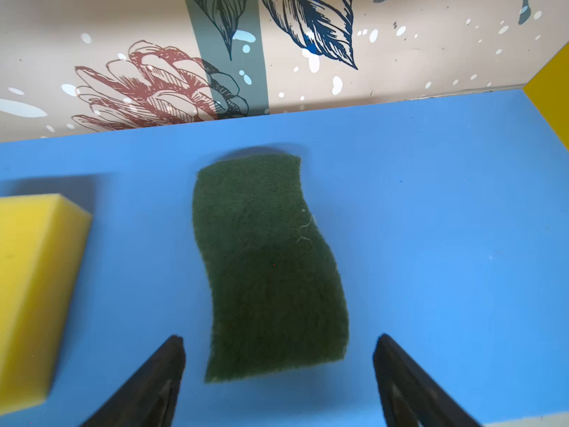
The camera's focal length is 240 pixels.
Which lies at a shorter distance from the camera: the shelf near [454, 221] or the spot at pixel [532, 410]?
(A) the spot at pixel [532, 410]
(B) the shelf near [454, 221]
(A)
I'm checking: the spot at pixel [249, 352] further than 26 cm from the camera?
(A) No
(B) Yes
(A)
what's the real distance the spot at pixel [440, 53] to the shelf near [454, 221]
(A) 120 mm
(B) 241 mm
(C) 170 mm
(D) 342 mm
(D)
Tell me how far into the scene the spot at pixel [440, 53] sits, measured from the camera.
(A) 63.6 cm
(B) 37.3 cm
(B)
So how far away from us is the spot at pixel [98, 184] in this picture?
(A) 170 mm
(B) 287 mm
(A)
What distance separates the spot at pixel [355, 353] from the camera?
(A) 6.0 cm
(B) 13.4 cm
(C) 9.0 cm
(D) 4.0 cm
(B)
